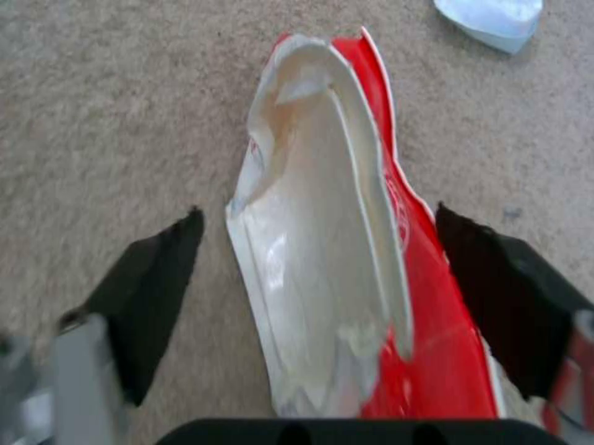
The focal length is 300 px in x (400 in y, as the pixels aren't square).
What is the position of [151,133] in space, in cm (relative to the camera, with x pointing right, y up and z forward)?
(-6.1, 2.8, 12.7)

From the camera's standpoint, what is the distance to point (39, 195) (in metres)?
0.108

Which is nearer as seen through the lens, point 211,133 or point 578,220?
point 211,133

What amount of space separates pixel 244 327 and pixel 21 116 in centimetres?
10.3

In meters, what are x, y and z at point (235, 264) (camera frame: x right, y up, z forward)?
(-0.025, -0.013, 0.124)

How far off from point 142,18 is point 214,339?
0.377 ft

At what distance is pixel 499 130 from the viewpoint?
200 millimetres

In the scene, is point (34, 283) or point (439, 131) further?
point (439, 131)

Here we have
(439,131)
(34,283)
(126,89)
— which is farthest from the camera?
(439,131)

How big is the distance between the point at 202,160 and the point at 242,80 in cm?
3.9

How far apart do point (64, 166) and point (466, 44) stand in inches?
9.66

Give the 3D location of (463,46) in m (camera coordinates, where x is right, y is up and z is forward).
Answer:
(0.118, 0.093, 0.211)

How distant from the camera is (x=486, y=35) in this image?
221mm

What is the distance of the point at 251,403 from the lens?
11.2 cm

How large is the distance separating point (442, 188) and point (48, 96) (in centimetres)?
18.9

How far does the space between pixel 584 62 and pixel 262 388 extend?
0.338 metres

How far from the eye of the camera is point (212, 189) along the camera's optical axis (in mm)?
129

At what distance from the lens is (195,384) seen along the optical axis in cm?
10.8

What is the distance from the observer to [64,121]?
4.62 inches

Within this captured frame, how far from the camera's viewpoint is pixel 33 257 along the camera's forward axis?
0.103 metres

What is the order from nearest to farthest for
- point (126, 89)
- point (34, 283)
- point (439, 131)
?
1. point (34, 283)
2. point (126, 89)
3. point (439, 131)

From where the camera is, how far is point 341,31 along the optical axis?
178 mm

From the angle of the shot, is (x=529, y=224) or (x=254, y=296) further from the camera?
(x=529, y=224)
